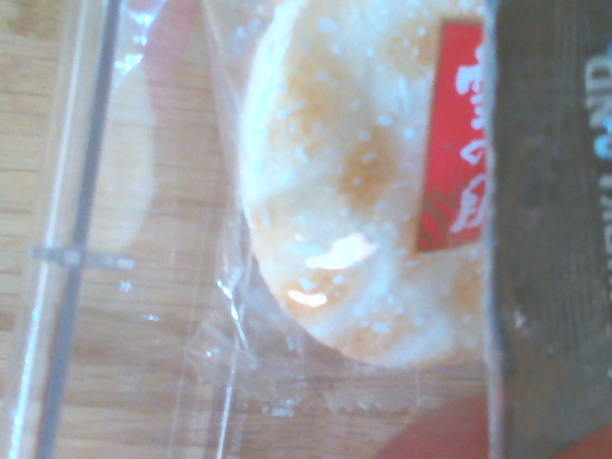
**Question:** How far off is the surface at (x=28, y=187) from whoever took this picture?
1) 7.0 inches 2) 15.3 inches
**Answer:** 1) 7.0 inches

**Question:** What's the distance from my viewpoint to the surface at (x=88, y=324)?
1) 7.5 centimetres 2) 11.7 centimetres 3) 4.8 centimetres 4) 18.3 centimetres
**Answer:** 4) 18.3 centimetres

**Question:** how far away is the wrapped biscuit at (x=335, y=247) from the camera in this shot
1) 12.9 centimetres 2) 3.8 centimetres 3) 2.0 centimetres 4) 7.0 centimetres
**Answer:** 1) 12.9 centimetres

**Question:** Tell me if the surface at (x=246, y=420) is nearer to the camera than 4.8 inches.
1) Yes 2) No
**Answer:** 2) No

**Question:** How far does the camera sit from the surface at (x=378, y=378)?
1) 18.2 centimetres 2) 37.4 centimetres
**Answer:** 1) 18.2 centimetres

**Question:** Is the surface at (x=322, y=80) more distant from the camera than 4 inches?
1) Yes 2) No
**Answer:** 1) Yes

